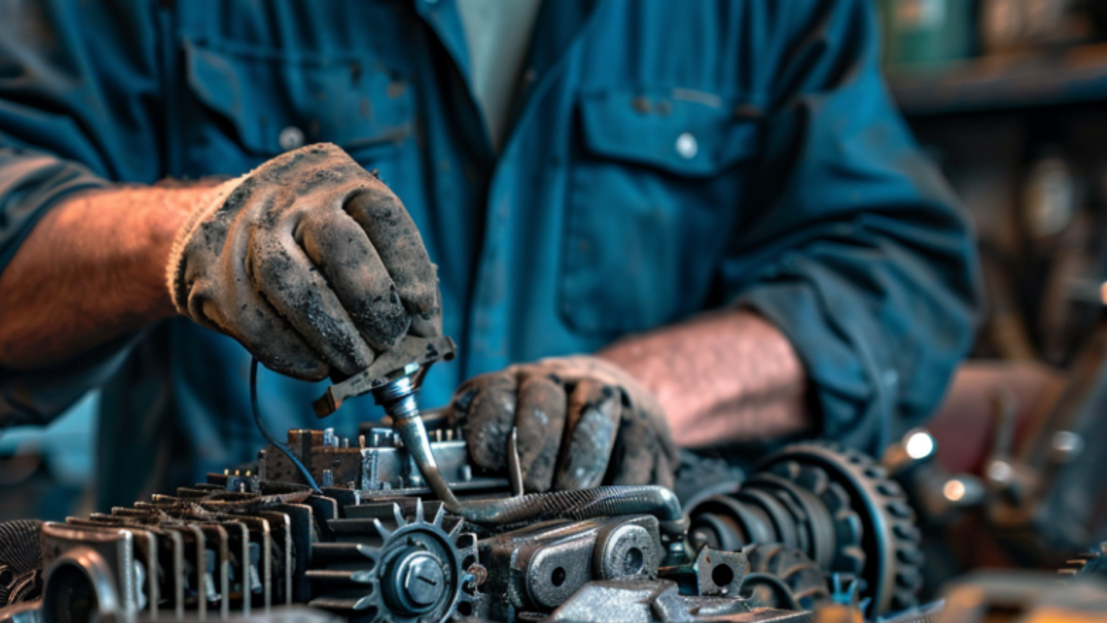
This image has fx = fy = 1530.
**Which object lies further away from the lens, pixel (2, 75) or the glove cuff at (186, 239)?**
Pixel (2, 75)

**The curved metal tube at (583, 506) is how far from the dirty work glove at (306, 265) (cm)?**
17.9cm

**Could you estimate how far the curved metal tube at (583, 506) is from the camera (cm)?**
73.6cm

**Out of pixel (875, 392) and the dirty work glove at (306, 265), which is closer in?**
The dirty work glove at (306, 265)

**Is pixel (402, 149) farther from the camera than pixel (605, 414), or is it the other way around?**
Pixel (402, 149)

